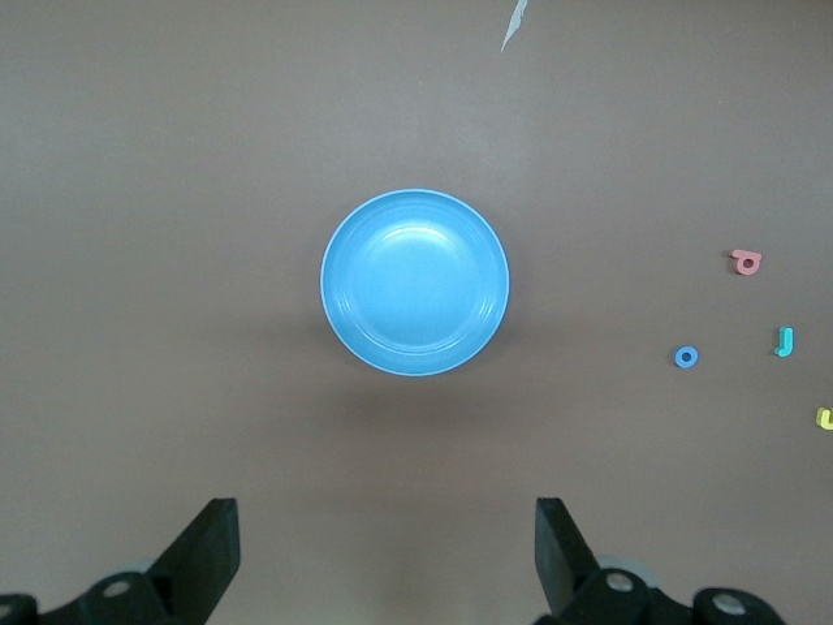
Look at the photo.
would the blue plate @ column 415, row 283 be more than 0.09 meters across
yes
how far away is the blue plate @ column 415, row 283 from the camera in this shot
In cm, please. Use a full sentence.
The blue plate @ column 415, row 283 lies at roughly 54.5 centimeters from the camera.
